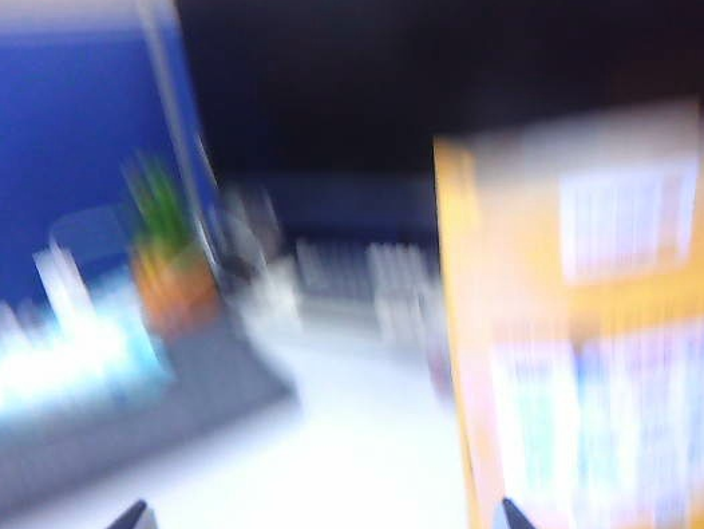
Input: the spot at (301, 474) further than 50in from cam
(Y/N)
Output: N
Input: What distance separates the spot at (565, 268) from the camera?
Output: 248mm
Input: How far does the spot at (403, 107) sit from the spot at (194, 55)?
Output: 281mm
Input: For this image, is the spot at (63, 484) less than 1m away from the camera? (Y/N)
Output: Y
